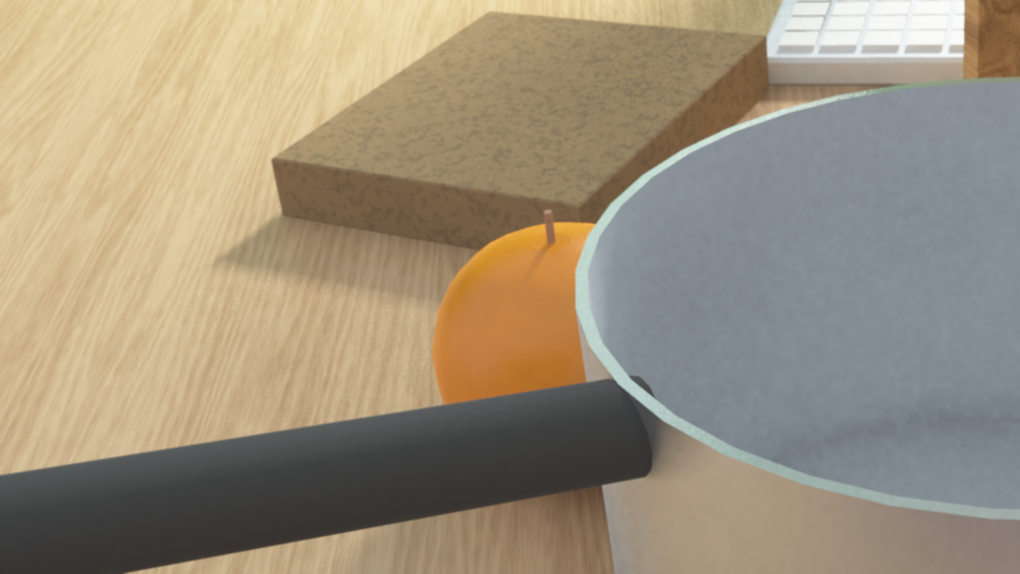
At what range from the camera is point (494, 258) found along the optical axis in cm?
49.4

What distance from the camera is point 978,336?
19.49 inches

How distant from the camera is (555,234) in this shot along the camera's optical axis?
497 mm

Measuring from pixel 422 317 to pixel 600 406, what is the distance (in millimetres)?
280

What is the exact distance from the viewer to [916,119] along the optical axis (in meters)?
0.465

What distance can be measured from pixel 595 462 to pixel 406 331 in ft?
0.905

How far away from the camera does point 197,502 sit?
0.307 meters

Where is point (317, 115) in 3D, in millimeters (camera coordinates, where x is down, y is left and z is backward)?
(-83, 93, -800)

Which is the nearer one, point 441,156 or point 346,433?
point 346,433

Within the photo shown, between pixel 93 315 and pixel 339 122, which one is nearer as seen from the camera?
pixel 93 315

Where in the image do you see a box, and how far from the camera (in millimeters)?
(519,127), 689 millimeters

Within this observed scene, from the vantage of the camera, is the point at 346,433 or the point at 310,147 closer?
the point at 346,433

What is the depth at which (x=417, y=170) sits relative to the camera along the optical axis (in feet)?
2.178

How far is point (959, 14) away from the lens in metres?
0.768

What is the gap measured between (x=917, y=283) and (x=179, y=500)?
260 mm

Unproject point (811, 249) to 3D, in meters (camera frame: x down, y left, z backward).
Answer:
(-0.011, -0.087, -0.477)

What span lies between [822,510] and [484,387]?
183 millimetres

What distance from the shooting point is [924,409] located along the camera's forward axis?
1.669 feet
